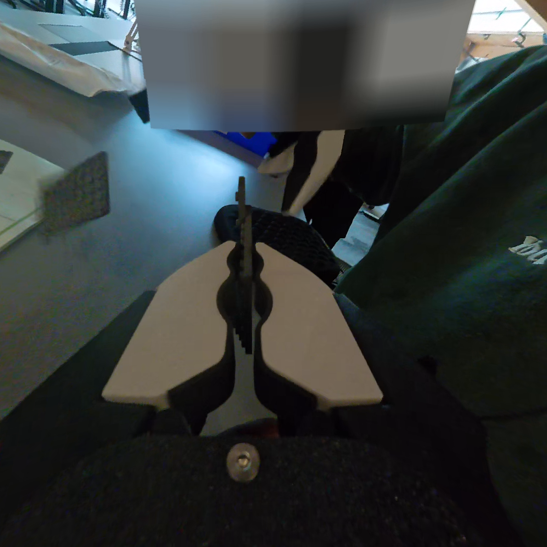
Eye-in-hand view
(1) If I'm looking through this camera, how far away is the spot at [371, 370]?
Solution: 0.073 metres
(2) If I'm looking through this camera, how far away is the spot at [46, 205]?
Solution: 0.204 metres
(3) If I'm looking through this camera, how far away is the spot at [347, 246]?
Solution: 2.553 metres
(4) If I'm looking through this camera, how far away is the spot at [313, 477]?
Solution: 0.049 metres
